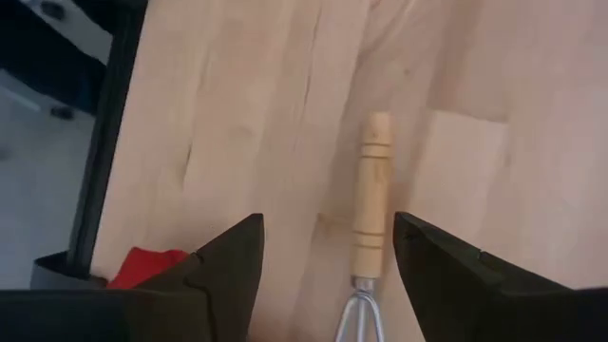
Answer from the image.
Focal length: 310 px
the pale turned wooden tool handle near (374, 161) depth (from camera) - 0.174 m
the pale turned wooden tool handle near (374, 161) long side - 0.092 m
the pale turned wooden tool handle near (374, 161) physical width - 0.018 m
